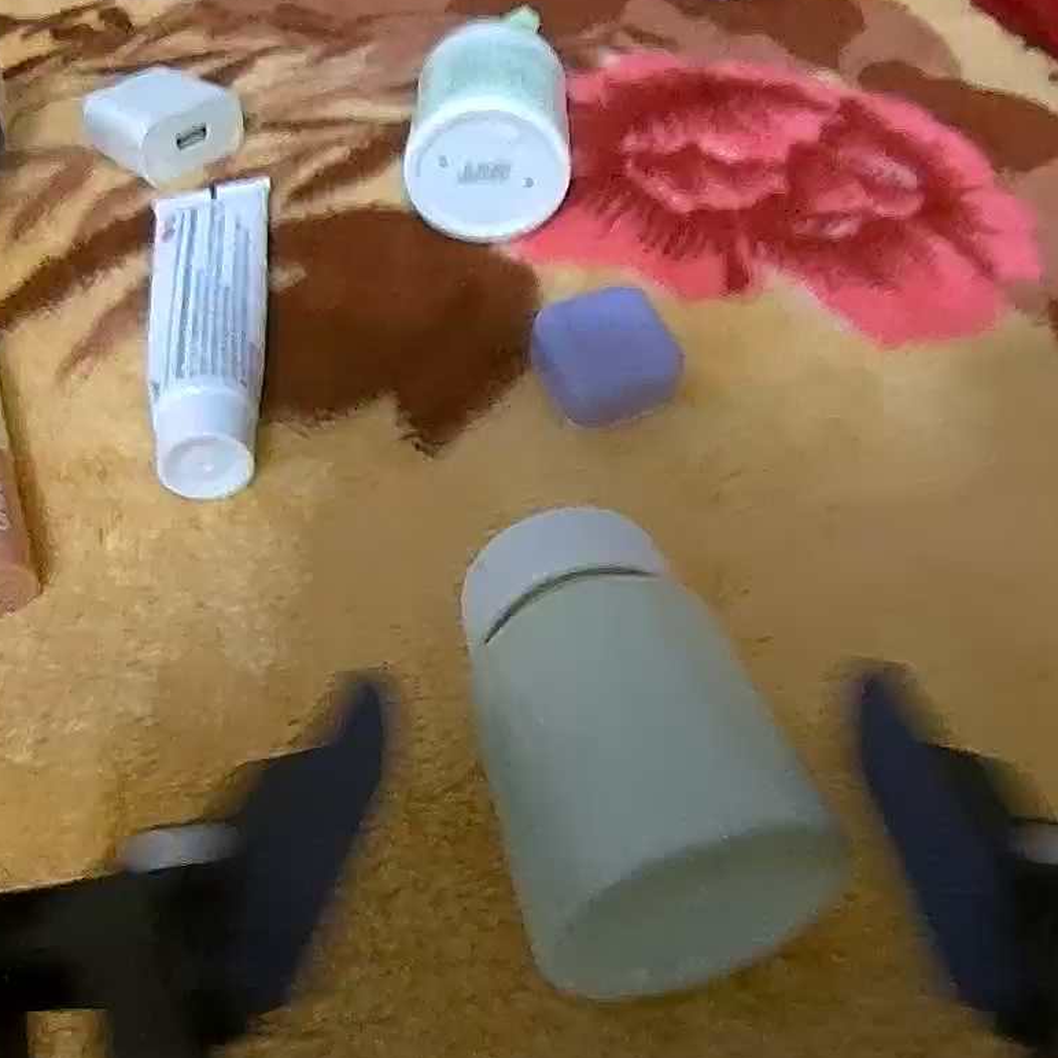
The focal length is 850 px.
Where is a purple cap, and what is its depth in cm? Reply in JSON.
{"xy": [608, 361], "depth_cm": 19.8}
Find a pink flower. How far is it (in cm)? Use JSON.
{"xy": [715, 176], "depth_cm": 27.2}
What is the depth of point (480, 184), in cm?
22.3
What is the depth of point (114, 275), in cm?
20.8
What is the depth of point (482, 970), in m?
0.102
